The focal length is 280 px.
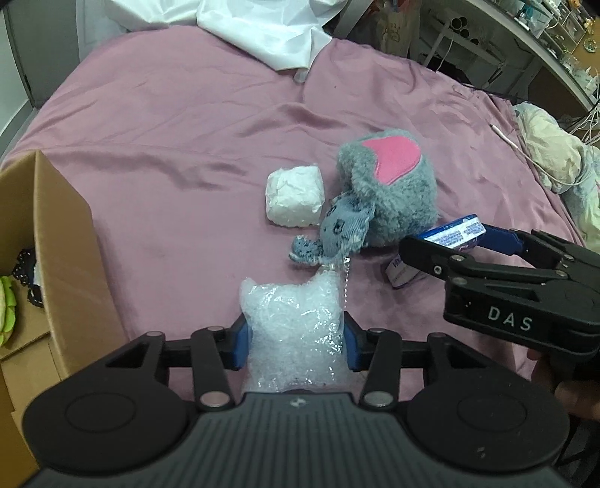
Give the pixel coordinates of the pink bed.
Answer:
(179,157)

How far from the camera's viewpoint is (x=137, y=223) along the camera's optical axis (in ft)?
0.635

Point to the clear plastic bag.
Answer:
(292,330)

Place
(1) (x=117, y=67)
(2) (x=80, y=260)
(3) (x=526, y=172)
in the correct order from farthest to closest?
(3) (x=526, y=172), (1) (x=117, y=67), (2) (x=80, y=260)

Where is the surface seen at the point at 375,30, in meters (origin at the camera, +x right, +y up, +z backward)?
(0.237, 0.662, -0.623)

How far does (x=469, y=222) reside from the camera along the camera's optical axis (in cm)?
18.1

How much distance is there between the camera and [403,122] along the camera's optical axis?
29.7 centimetres

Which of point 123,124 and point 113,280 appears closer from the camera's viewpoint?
point 113,280

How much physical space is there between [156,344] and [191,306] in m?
0.097

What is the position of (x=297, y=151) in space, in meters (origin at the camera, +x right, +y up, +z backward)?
(0.000, 0.093, -0.251)

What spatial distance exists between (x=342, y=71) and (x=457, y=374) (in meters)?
0.404

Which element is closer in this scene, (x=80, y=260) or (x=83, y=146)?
(x=80, y=260)

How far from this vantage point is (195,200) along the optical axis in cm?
21.0

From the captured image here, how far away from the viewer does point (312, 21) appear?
43.3 centimetres

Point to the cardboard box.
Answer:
(64, 240)

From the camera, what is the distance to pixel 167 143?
9.01 inches

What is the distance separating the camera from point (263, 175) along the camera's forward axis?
0.231m

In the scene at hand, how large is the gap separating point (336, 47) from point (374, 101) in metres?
0.154

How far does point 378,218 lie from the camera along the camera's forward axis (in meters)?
0.168
